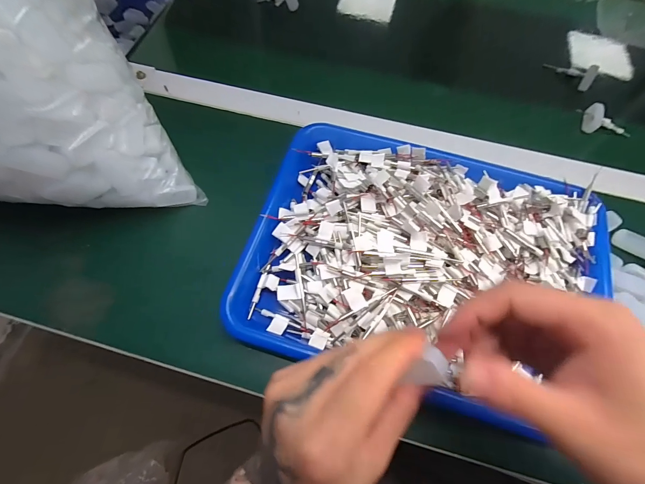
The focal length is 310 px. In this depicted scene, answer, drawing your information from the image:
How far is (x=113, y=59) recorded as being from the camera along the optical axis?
269 millimetres

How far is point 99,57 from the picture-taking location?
252mm

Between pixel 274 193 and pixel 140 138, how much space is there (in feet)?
0.434

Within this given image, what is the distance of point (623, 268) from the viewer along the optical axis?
302 millimetres

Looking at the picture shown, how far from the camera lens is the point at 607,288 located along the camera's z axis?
0.279m

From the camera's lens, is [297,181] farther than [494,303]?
Yes

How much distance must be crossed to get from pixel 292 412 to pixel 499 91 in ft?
4.012

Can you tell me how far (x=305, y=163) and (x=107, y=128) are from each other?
0.608 feet

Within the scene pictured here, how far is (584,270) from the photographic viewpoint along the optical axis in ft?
0.968

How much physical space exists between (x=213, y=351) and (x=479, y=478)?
0.511m

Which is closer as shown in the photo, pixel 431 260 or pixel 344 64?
pixel 431 260

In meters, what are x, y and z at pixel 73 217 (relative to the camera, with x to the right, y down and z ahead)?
(-0.376, -0.036, 0.461)

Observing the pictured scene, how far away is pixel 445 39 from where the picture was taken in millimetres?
1024

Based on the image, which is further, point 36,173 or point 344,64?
point 344,64

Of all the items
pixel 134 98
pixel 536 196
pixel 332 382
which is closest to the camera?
pixel 332 382

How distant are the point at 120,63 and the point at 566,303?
380 millimetres

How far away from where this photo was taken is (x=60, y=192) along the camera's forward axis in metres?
0.264

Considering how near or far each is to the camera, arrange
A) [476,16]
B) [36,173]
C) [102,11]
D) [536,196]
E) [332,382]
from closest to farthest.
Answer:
[332,382], [36,173], [536,196], [102,11], [476,16]

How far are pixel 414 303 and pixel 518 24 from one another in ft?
3.524

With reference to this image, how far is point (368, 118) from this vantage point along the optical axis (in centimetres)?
39.5

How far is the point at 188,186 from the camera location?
1.066ft

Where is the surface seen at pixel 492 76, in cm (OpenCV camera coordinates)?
(56.7, -55.0, 102.0)

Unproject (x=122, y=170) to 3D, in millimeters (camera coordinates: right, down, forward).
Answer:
(-182, -65, 278)
